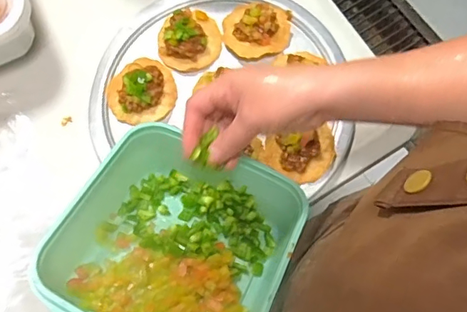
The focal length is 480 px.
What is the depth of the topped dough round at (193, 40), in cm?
58.1
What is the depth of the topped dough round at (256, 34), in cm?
58.4
